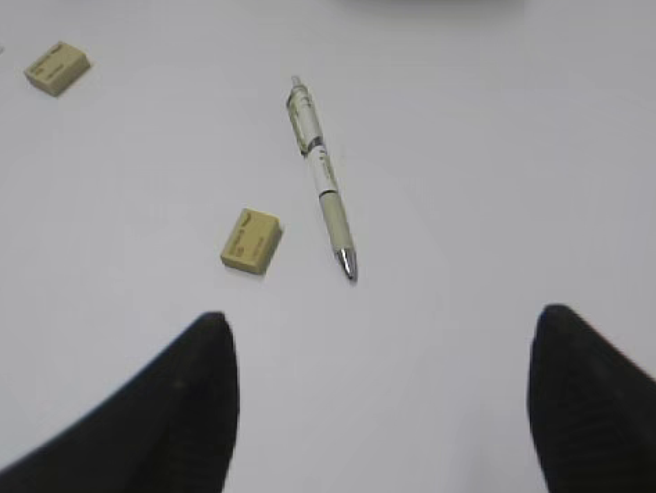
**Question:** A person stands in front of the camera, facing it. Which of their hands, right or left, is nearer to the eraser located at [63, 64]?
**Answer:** Right

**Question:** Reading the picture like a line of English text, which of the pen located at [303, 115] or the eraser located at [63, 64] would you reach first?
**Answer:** The eraser

